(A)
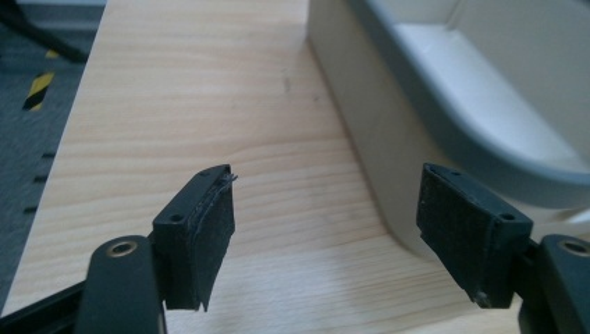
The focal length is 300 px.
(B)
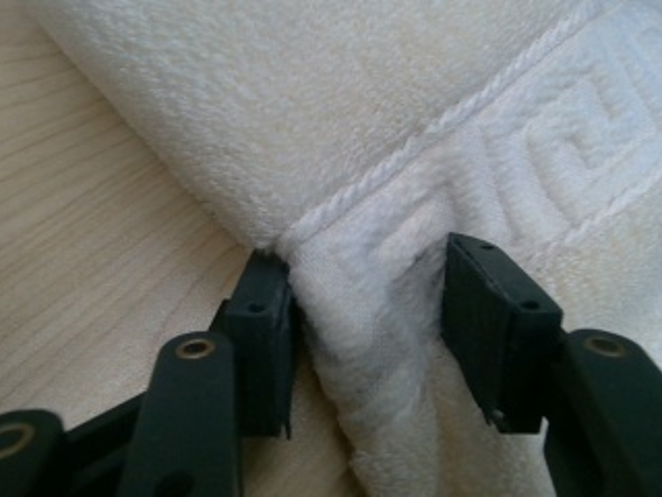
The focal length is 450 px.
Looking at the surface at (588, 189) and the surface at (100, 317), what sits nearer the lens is the surface at (100, 317).
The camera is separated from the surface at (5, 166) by 0.111 m.
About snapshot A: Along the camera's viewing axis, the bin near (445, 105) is 0.105 m out.
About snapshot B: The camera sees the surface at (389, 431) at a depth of 0.084 m.
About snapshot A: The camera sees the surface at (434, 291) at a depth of 0.154 m.
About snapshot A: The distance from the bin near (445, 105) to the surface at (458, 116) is 0.006 m.
